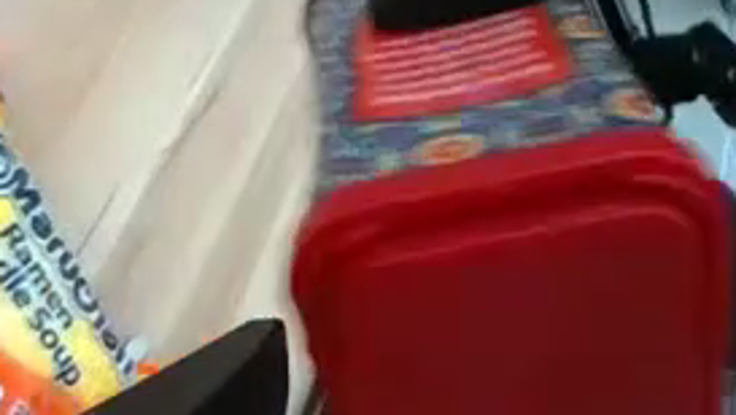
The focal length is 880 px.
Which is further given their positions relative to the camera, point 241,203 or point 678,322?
point 241,203

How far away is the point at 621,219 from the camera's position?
9.0 centimetres

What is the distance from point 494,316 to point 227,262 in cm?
31.5

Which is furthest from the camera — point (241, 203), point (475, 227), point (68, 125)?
point (241, 203)

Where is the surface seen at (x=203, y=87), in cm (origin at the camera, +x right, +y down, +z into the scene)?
(-7.0, -5.2, 39.2)

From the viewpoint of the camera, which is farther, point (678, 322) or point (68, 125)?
point (68, 125)

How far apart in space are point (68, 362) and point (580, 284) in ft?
0.760

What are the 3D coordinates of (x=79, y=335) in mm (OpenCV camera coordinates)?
(-92, 42, 296)

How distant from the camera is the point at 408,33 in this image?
13.1 centimetres

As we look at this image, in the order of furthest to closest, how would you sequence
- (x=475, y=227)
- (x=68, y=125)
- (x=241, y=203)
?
1. (x=241, y=203)
2. (x=68, y=125)
3. (x=475, y=227)

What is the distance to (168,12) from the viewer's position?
1.238ft

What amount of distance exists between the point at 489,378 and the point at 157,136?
291mm

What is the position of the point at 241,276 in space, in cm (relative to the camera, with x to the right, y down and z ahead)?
(-5.6, 3.1, 40.8)

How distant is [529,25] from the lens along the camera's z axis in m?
0.127

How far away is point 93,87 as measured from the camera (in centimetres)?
34.6

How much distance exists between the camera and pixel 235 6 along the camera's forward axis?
0.409 metres

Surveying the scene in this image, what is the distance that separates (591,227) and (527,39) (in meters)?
0.042

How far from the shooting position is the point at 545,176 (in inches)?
3.57

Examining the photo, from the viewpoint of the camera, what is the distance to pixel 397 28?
0.429 feet

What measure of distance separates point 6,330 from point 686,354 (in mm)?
228

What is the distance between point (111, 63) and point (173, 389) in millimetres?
287

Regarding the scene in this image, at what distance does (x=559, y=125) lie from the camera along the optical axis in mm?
99
